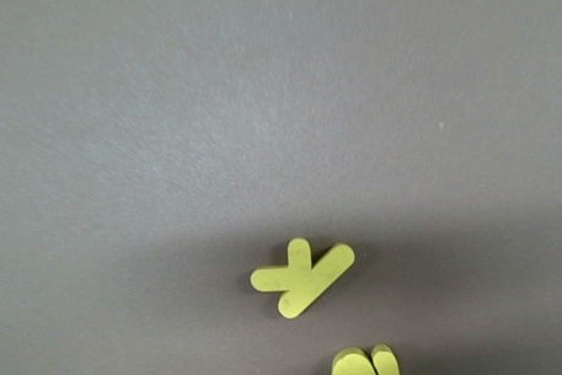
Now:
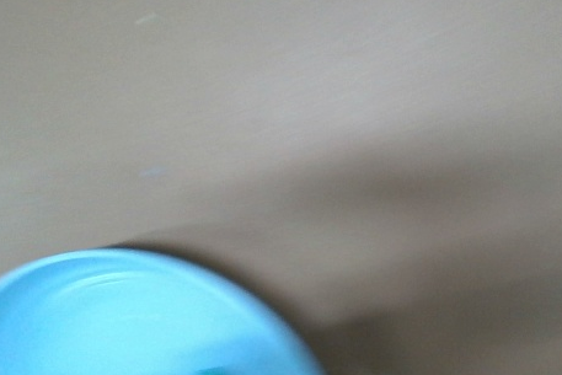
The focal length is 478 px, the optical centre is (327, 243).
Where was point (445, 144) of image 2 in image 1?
out of view
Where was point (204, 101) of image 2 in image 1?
out of view
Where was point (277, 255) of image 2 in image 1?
out of view
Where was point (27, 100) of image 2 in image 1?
out of view
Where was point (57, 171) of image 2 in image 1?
out of view
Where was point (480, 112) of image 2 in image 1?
out of view
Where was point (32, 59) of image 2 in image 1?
out of view
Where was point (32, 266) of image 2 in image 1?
out of view
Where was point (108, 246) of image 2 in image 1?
out of view
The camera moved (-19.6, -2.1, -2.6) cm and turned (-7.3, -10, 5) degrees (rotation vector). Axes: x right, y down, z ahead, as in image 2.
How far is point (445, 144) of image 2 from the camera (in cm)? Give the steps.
Match in image 1: out of view, so can't triangulate
Depth by eye ≈ 20.3 cm
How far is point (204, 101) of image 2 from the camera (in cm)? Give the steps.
Match in image 1: out of view, so can't triangulate
Depth by eye ≈ 20.8 cm
